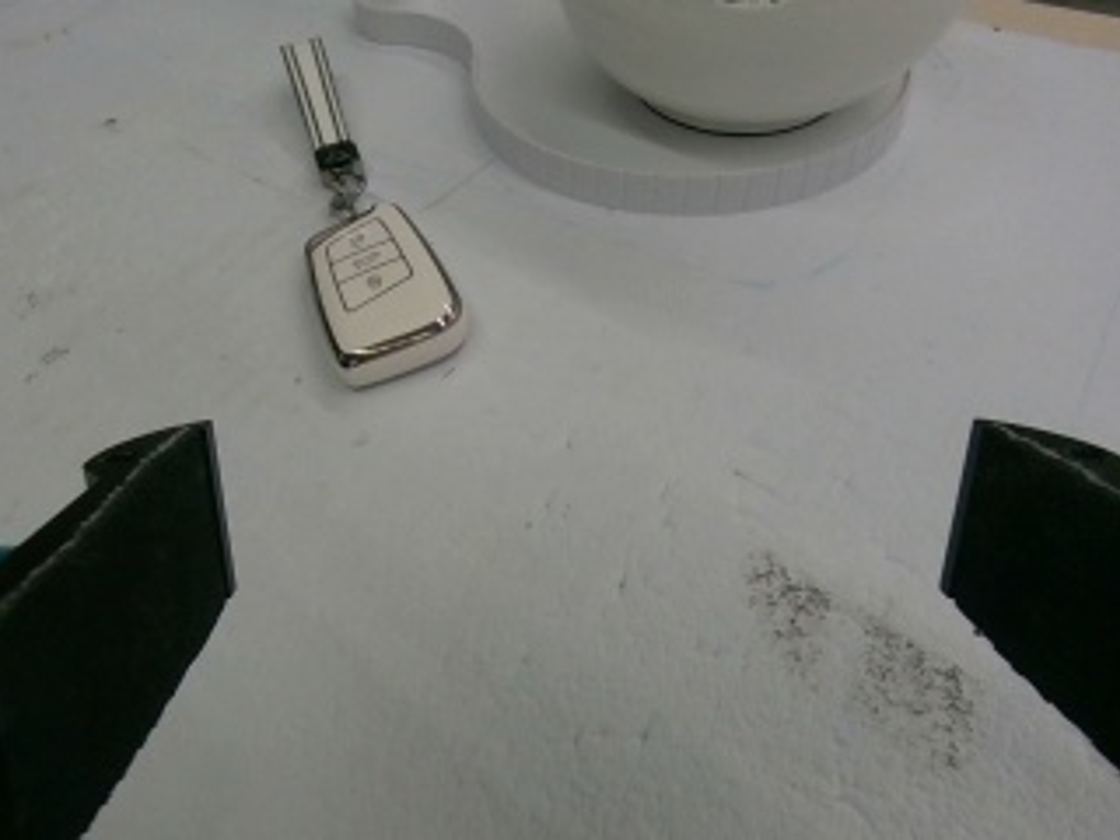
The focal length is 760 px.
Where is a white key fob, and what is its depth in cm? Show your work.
Location: (383, 288)
Edge pixels: (327, 321), (440, 265)
Apparent span = √((440 - 327)² + (321 - 265)²) = 126 px
Actual span ≈ 3.6 cm
Depth = focal length · actual span / apparent span = 760 · 3.6 / 126 = 21.7 cm
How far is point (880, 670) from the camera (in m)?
0.156
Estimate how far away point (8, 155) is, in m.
0.318
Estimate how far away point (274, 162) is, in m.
0.296
